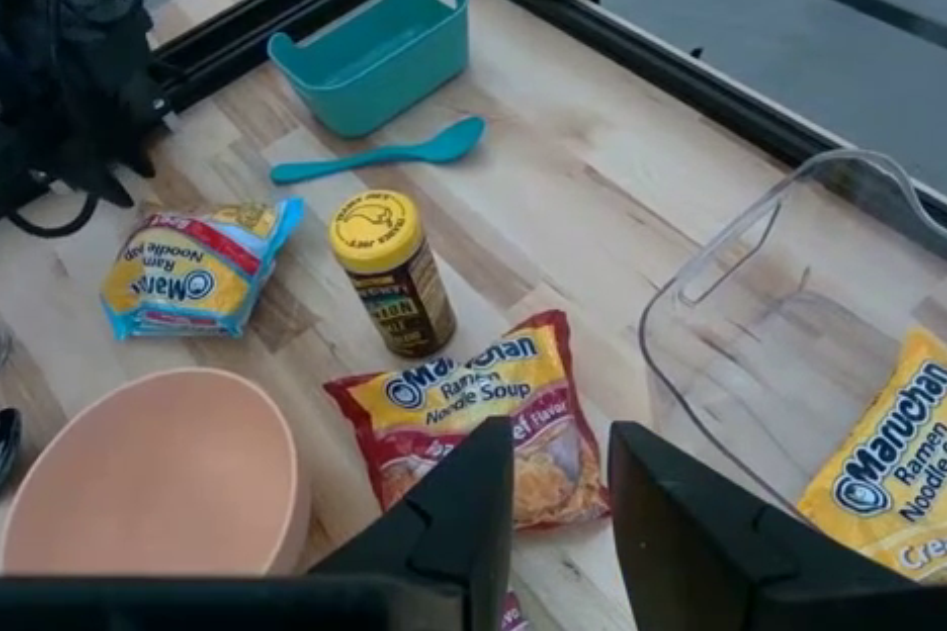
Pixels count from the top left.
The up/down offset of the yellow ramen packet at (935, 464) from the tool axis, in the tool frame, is 101mm down.
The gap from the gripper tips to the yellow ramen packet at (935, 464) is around 261mm.
